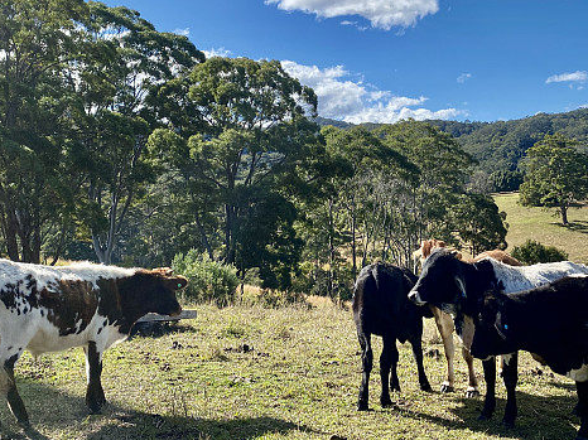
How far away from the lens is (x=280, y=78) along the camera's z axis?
31.0m

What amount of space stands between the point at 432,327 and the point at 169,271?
25.9 feet

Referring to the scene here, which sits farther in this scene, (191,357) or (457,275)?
(191,357)

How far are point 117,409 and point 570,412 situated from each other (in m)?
6.41

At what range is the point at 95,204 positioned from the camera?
2104cm

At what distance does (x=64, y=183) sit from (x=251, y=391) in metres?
15.1

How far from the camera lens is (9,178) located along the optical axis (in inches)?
826

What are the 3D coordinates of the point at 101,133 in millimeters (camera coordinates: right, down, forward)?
(-8310, -3938, 22950)

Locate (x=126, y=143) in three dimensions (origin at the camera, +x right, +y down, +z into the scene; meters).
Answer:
(-7.41, -3.59, 23.48)

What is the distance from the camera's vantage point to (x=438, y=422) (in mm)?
6680

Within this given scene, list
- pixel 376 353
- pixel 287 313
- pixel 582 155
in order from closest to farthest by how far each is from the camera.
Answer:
pixel 376 353 → pixel 287 313 → pixel 582 155

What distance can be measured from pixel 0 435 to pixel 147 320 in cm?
535

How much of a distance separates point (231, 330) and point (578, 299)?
8.25 m

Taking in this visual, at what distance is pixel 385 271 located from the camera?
773cm

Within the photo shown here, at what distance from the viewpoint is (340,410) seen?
23.7 ft

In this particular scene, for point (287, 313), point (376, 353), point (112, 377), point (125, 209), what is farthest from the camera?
point (125, 209)

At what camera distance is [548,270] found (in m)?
7.24

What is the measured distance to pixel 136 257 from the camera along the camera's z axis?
4709cm

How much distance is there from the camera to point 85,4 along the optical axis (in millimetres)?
22535

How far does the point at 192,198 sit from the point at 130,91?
7.11 m

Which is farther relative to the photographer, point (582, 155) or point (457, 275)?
point (582, 155)

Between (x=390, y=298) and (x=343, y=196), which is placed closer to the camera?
(x=390, y=298)

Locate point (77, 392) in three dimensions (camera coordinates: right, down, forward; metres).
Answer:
(-3.14, 2.53, 8.17)
